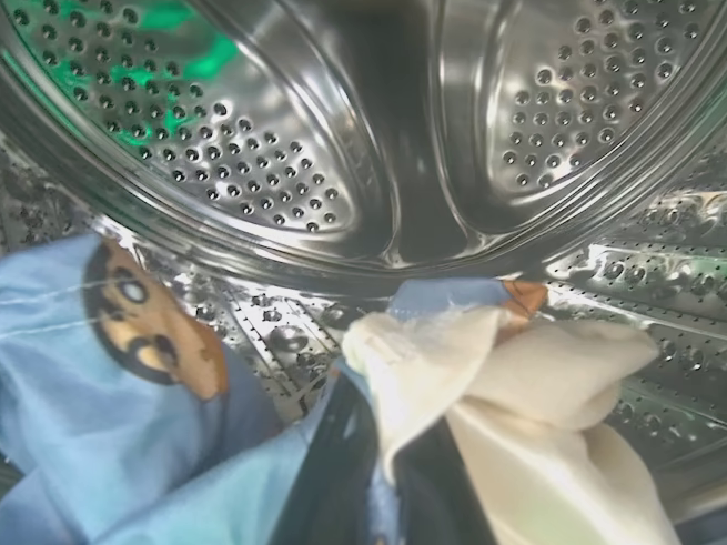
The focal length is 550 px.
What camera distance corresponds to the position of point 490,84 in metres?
0.33

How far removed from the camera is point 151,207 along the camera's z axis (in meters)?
0.40

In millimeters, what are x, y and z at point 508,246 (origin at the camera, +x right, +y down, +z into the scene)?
(107, -18, 392)

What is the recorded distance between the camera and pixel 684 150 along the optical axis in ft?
1.05

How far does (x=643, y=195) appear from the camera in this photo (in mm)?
338

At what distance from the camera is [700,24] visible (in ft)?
0.98

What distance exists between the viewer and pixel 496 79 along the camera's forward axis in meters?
0.33

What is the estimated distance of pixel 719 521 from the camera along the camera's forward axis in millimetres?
136

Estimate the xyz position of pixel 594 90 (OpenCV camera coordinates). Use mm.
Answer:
(146, -115, 333)

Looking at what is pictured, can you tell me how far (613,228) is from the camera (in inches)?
13.86

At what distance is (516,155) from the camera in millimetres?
363
